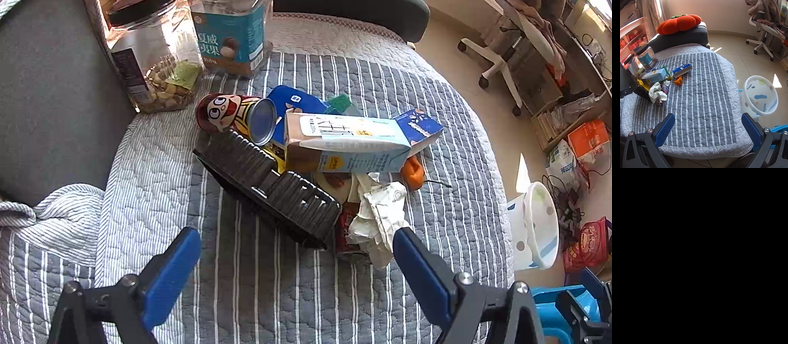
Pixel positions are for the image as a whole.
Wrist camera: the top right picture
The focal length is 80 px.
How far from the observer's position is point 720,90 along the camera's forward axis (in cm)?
32.5

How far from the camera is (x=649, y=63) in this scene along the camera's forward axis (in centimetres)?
40.4

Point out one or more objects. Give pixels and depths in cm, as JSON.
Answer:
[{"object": "quilted sofa seat", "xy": [703, 90], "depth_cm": 33.1}, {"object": "white bin", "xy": [760, 95], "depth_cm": 36.8}]

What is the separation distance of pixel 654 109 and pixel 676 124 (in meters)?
0.128

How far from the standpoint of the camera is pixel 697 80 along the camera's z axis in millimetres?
361

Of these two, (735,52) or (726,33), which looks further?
(726,33)

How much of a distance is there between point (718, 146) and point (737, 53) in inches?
40.68

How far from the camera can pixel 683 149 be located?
199 millimetres

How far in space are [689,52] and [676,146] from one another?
506mm

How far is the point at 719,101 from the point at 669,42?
1.876 feet

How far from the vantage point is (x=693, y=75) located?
38.2 cm

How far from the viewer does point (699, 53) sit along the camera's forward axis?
0.478 metres

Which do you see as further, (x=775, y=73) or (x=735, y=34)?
(x=735, y=34)

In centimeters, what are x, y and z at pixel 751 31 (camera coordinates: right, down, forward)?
(96.4, -115.5, 118.6)

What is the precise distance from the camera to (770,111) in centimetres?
21.5

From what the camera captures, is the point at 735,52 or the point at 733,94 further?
the point at 735,52

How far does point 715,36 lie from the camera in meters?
1.291

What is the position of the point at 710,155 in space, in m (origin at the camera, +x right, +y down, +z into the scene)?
(0.021, 0.256, 0.199)
